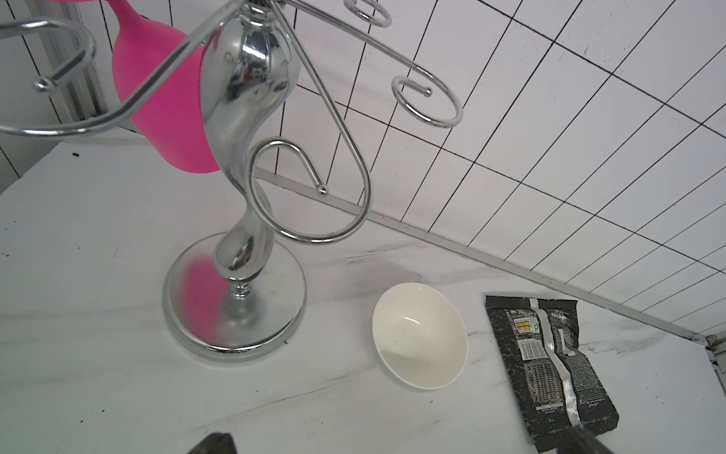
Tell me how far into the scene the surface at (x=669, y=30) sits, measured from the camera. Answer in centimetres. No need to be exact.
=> about 34 centimetres
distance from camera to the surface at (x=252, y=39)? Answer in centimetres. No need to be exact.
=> about 19 centimetres
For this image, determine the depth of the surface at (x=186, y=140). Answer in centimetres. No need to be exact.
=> about 28 centimetres
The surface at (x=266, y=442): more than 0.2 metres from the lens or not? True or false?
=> true
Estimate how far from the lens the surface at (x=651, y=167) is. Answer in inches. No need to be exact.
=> about 17 inches
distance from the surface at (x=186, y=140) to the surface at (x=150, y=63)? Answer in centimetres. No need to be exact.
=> about 5 centimetres
